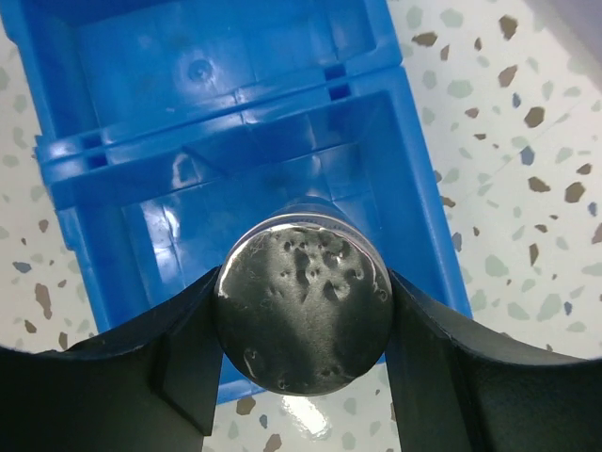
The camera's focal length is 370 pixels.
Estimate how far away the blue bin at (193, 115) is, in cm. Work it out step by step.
Real span ≈ 20.5 cm
Edges: (41, 166), (425, 149)
Apparent span = √((425 - 41)² + (166 - 149)²) = 384 px
Distance from the camera = focal length × real span / apparent span = 370 × 20.5 / 384 = 19.8 cm
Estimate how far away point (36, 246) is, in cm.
30.9
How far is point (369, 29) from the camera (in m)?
0.197
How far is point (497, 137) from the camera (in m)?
0.303
